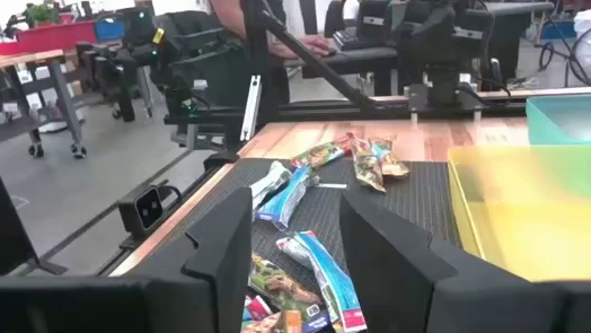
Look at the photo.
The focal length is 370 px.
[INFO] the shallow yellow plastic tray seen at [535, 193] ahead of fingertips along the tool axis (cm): 25.5
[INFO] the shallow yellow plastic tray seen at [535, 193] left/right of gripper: right
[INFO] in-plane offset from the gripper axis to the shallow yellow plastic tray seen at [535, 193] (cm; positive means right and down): [28.8, 13.8]
